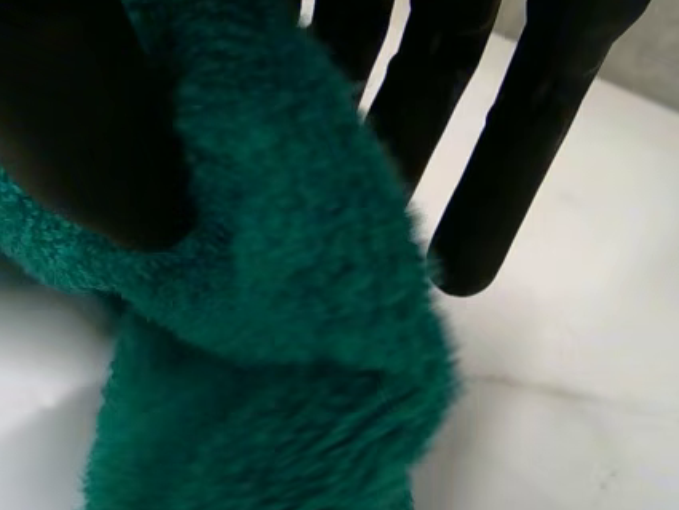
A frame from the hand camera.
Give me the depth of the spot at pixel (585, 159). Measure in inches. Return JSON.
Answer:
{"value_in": 15.5}
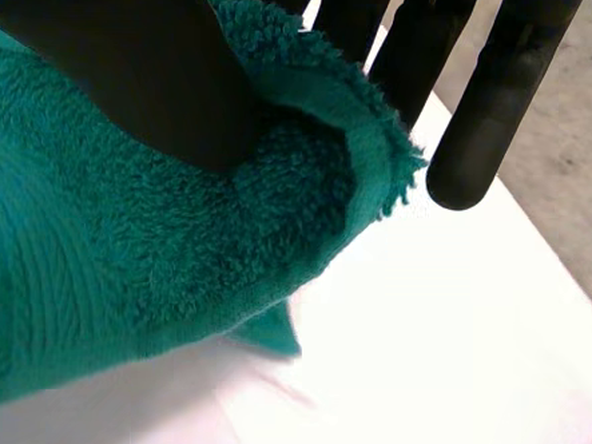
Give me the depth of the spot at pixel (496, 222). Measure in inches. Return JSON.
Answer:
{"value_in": 22.1}
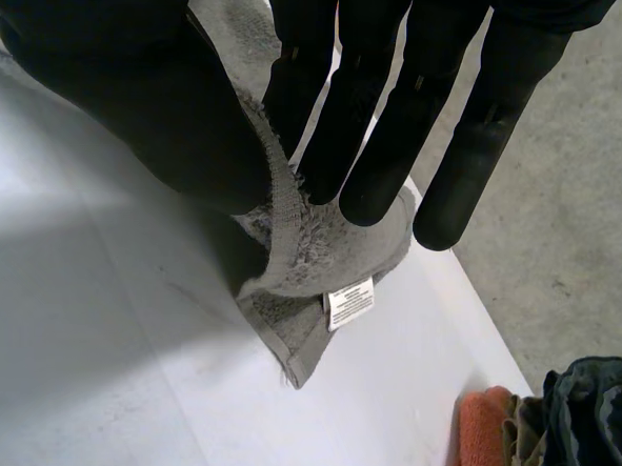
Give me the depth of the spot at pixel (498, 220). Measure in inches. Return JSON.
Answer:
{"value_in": 23.9}
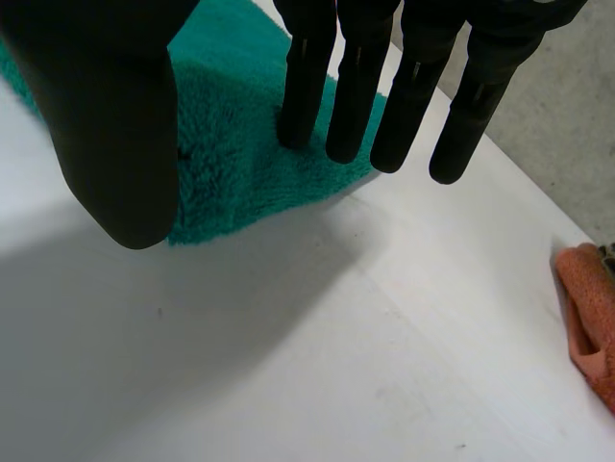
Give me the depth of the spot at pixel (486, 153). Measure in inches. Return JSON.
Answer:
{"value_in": 21.0}
